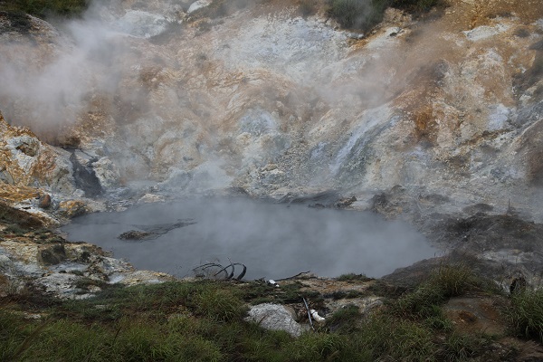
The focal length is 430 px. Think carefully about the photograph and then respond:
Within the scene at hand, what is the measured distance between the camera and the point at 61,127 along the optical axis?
632 inches

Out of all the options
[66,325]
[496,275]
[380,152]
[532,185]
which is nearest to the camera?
[66,325]

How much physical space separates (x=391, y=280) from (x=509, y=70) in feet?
37.5

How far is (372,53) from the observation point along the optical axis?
1798 cm

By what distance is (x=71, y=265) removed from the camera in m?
8.84

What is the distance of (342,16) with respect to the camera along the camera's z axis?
19.8 meters

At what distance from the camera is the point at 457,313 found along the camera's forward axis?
5.31 metres

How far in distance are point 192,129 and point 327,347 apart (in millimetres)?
13963

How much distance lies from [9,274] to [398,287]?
22.0 feet

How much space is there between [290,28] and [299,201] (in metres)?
10.3

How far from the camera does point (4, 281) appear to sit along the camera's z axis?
7000mm

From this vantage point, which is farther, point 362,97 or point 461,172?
point 362,97

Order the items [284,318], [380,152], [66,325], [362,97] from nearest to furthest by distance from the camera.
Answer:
[66,325], [284,318], [380,152], [362,97]

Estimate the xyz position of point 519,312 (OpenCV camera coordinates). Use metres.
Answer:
(2.74, 1.46, 4.75)

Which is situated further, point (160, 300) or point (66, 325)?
point (160, 300)

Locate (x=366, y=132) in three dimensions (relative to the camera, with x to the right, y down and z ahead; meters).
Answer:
(3.38, -1.71, 15.16)

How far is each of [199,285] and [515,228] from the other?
6.89 m

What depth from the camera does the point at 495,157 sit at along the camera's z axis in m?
13.0

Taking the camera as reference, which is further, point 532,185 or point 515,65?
point 515,65

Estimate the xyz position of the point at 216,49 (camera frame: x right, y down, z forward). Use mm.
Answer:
(-2594, -6239, 20297)

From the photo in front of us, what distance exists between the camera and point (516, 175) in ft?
39.5

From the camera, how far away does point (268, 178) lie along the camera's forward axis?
15.2m

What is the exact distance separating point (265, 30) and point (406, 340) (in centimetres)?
1835
